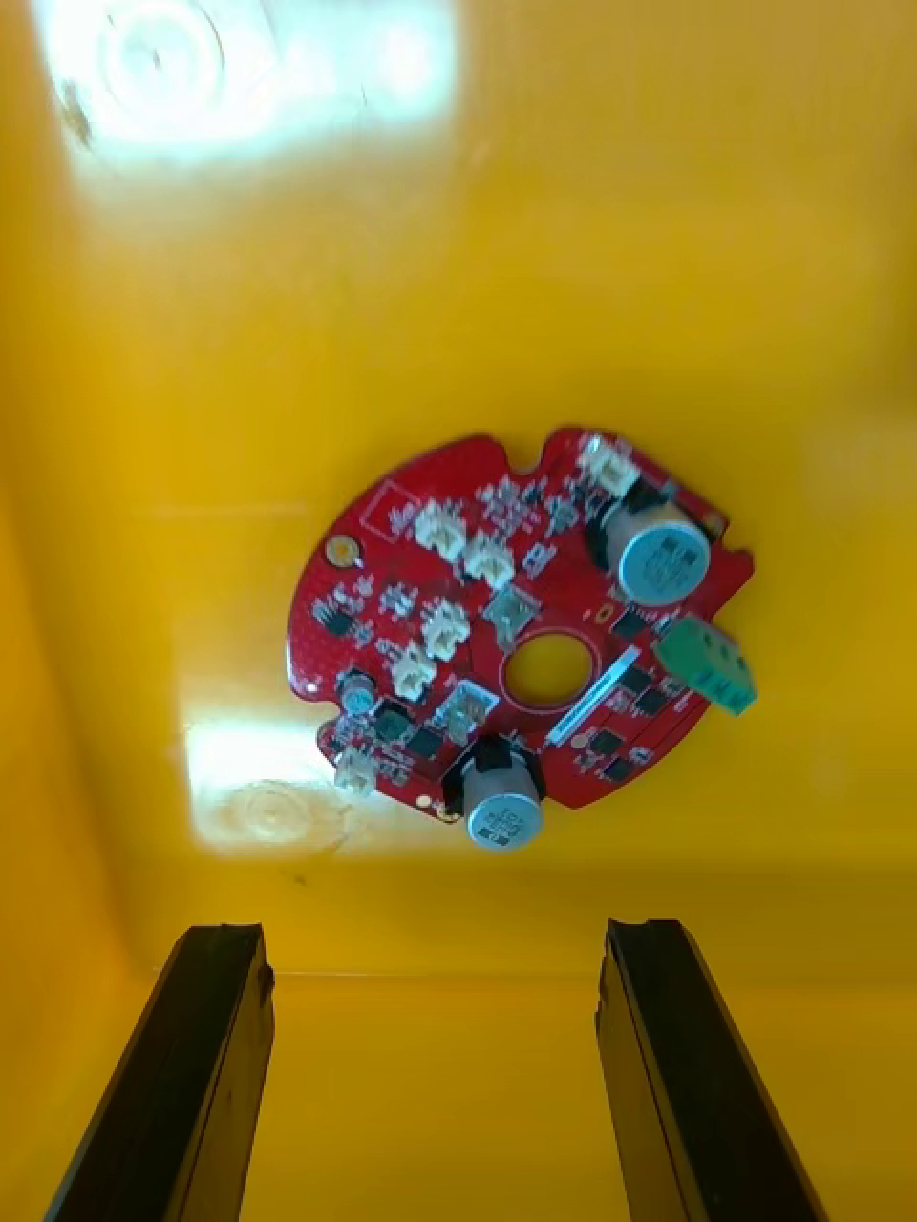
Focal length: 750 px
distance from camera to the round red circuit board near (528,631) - 15.1 cm.
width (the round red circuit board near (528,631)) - 10.0 cm.
